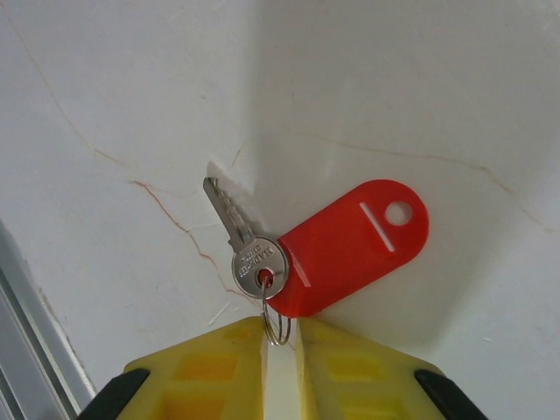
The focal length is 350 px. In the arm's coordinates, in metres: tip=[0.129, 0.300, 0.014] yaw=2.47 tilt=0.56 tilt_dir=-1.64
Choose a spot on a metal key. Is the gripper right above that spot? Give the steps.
Metal key: pixel (252, 259)
Where the gripper would land: (287, 328)
Error right in the picture ≈ -0.009 m
Error up in the picture ≈ 0.020 m
Picture right, in the arm's axes = (cos(yaw), sin(yaw)) = (cos(2.47), sin(2.47)) = (-0.783, 0.622)
Picture up, in the arm's axes = (-sin(yaw), cos(yaw)) = (-0.622, -0.783)
Move = error right × picture right + error up × picture up = -0.009 × (-0.783, 0.622) + 0.020 × (-0.622, -0.783) = (-0.005, -0.021) m
New position = tip + move = (0.129, 0.300) + (-0.005, -0.021) = (0.124, 0.279) m
Length of the move = √((-0.005)² + (-0.021)²) = 0.022 m
Lined up (within 0.02 m)? 0.022 ≥ 0.02, so no
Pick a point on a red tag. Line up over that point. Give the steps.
Red tag: pixel (350, 249)
Where the gripper would land: (287, 328)
Error right in the picture ≈ 0.018 m
Error up in the picture ≈ 0.023 m
Picture right, in the arm's axes = (cos(yaw), sin(yaw)) = (cos(2.47), sin(2.47)) = (-0.783, 0.622)
Picture up, in the arm's axes = (-sin(yaw), cos(yaw)) = (-0.622, -0.783)
Move = error right × picture right + error up × picture up = 0.018 × (-0.783, 0.622) + 0.023 × (-0.622, -0.783) = (-0.028, -0.007) m
New position = tip + move = (0.129, 0.300) + (-0.028, -0.007) = (0.101, 0.293) m
Length of the move = √((-0.028)² + (-0.007)²) = 0.029 m
Lined up already (within 0.02 m)? 0.029 ≥ 0.02, so no
